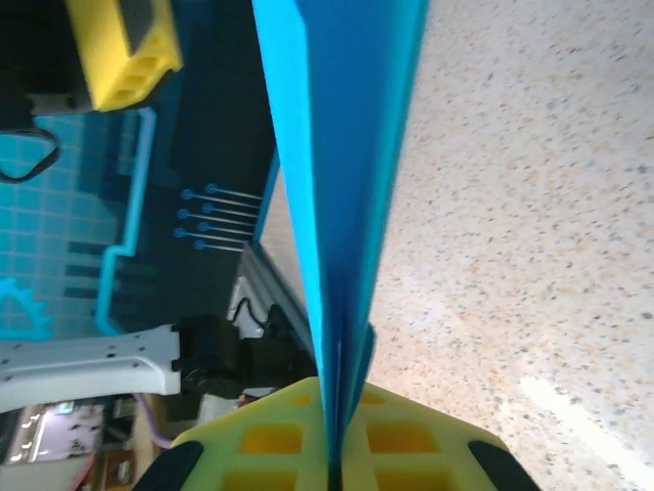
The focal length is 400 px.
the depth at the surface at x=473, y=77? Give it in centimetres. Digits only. 31.4
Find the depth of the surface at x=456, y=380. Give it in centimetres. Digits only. 29.1
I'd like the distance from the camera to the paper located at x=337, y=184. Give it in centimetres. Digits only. 5.8
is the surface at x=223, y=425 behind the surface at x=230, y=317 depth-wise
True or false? False
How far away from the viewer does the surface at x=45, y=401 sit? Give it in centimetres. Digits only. 38.7
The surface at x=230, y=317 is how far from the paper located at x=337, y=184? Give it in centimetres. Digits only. 78.9
